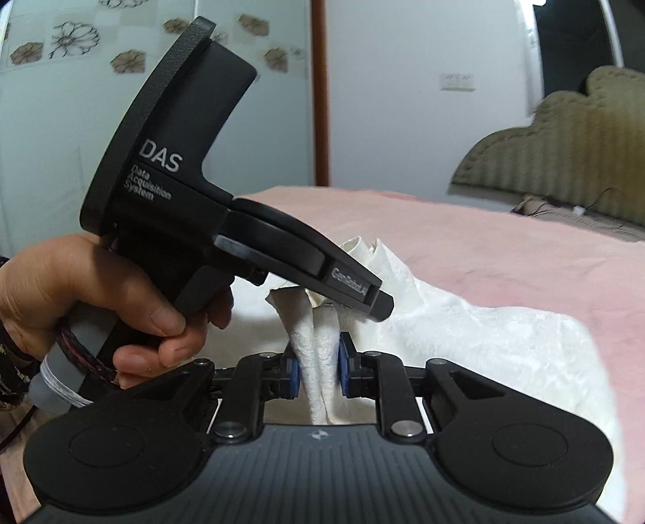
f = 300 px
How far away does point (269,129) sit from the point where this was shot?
135 cm
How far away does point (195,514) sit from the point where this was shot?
3 cm
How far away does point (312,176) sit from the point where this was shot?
171 cm
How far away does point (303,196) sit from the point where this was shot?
78 cm
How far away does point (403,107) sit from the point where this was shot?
138 cm
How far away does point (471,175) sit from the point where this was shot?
127 cm
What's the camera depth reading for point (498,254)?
41 cm
